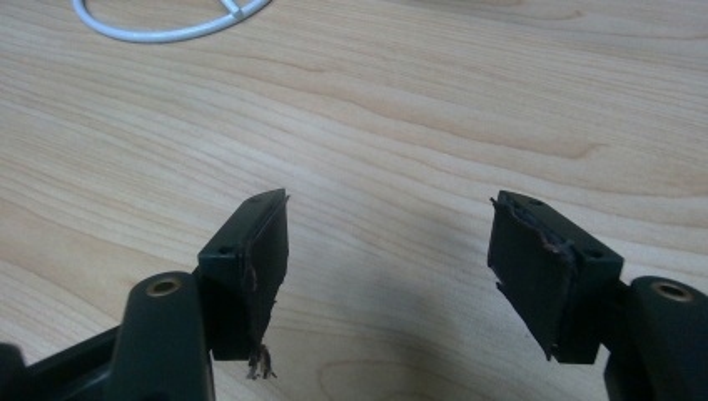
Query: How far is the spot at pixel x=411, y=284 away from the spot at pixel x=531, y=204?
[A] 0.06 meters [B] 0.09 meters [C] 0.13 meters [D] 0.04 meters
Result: A
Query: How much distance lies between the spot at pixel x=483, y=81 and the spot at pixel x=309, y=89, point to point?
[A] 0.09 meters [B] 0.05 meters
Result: A
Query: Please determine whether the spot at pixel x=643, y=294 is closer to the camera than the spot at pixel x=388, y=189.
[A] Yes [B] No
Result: A
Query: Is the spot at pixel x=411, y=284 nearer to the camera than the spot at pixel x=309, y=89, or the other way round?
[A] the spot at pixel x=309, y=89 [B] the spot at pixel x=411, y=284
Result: B
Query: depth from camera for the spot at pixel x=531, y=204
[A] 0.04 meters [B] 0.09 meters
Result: B
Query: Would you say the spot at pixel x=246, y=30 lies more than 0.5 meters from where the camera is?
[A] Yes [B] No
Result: B
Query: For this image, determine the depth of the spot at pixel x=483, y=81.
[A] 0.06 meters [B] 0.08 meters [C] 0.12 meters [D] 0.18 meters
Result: D
